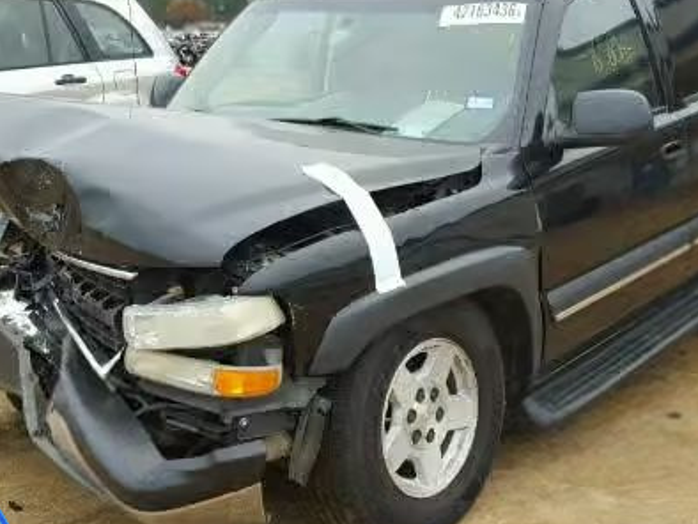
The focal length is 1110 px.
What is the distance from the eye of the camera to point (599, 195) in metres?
4.15

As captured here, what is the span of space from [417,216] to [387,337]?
15.0 inches

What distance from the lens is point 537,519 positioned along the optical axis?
3.81 meters

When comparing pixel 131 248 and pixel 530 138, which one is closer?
pixel 131 248

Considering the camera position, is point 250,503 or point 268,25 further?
point 268,25

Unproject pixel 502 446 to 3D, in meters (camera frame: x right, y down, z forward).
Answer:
(0.61, 0.73, 4.40)

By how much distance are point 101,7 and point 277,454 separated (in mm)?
6049

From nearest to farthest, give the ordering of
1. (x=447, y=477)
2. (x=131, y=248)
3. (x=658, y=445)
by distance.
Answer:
(x=131, y=248) < (x=447, y=477) < (x=658, y=445)

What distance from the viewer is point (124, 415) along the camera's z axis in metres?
3.18

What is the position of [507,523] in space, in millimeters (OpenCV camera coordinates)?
(538, 884, 3780)

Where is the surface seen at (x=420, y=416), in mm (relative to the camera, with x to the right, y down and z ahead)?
(229, 492, 3551)

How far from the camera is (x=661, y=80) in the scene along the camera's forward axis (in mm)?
4666

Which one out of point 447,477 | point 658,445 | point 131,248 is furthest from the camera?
point 658,445

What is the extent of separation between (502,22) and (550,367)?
1.30 m

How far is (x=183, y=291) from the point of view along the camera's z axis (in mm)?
3177

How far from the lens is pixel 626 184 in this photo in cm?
431

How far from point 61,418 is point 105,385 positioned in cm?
16

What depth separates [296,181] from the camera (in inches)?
126

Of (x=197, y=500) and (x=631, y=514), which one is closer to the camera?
(x=197, y=500)

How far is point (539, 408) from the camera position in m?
3.96

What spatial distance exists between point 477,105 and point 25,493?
212 centimetres

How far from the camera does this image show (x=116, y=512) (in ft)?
12.8

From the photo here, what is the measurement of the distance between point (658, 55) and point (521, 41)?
0.96m
